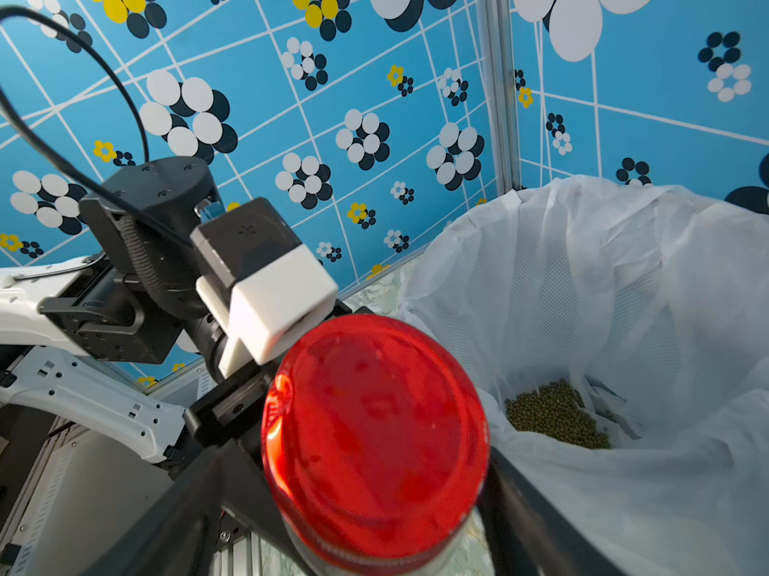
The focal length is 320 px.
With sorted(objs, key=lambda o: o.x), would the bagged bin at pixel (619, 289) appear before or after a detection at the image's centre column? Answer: after
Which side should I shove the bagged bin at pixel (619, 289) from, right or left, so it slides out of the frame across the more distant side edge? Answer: right
